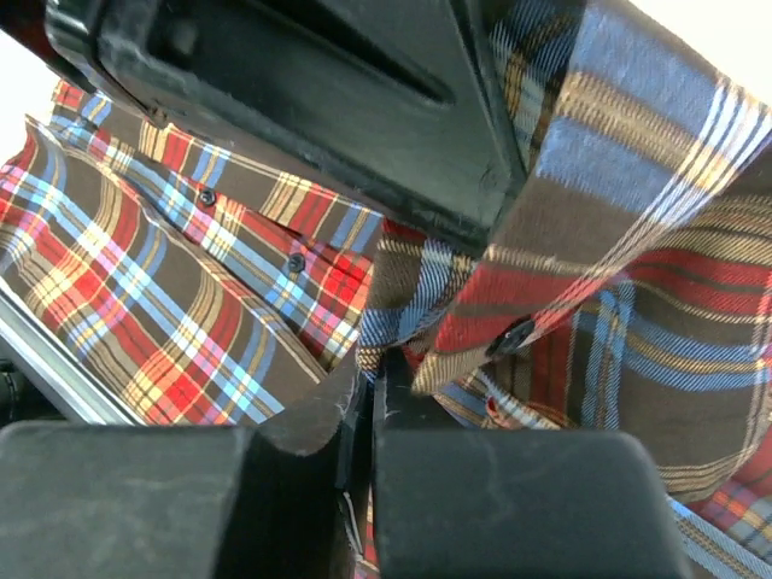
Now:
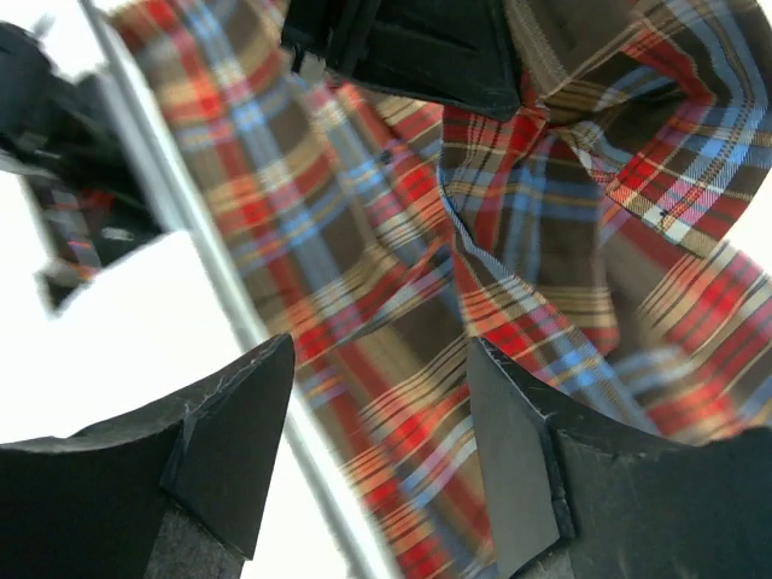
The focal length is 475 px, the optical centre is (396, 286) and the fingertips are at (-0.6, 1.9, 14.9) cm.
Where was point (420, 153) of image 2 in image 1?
[331, 244]
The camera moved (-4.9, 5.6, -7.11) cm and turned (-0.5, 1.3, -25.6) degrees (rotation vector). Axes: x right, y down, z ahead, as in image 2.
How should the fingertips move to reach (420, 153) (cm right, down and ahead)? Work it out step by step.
Same point in image 1: (331, 244)
Lens distortion: small
With the camera's turn undone = (331, 244) rotated by (0.5, -1.3, 25.6) degrees = (346, 213)
Disparity in x = 346 - 420 = -74 px
Pixels from centre = 346 - 396 = -50 px
Depth = (focal length * move right - pixels from centre * move ahead) / disparity = (475 * (-4.9) - (-50) * (-7.11)) / (-74) = (-2327.5 - 355.5) / (-74) = -2683 / (-74) = 36.3 cm
Right of the camera = (x - centre x) * depth / focal length = (420 - 396) * 36.3 / 475 = 1.8 cm
Down from the camera = (y - centre y) * depth / focal length = (153 - 286) * 36.3 / 475 = -10.2 cm
Offset = (right, down, depth) - fingertips = (1.8, -10.2, 36.3) - (-0.6, 1.9, 14.9) = (2.4, -12.1, 21.4) cm
If I closed now, would that point be between the fingertips? no
